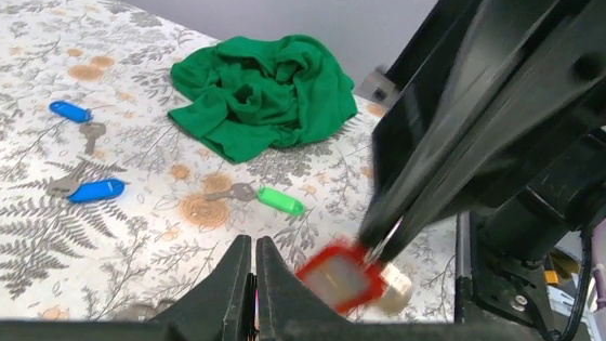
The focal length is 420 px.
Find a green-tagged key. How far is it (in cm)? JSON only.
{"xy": [273, 197], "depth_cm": 40.9}
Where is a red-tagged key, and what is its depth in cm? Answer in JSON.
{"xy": [340, 275], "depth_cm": 12.6}
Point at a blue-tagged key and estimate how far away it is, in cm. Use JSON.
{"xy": [78, 115], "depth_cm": 43.6}
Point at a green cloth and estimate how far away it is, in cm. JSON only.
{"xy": [261, 94], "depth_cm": 48.6}
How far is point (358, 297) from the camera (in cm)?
12.5
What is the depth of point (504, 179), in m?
0.164
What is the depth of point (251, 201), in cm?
40.3
